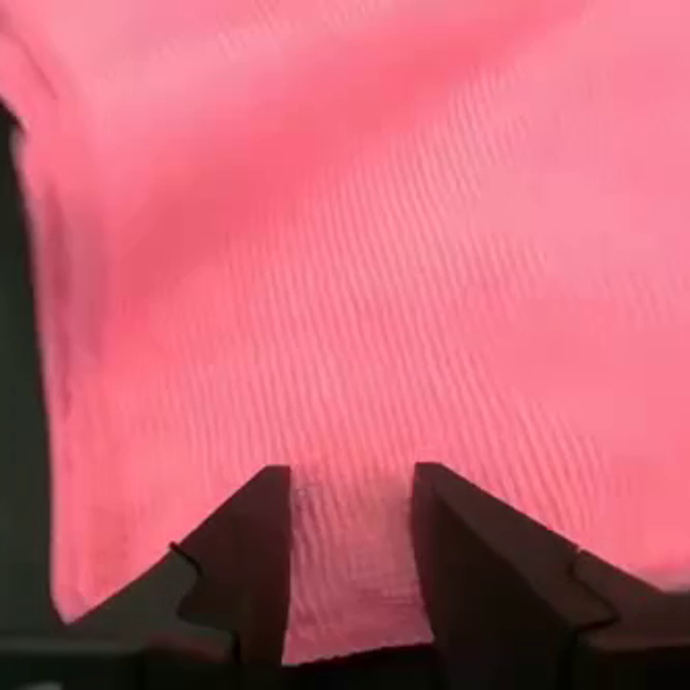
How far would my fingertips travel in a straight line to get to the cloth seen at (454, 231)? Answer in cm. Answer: Estimated at 5.7 centimeters.
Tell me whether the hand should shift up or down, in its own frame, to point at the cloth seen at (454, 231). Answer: It's up in the gripper's frame.
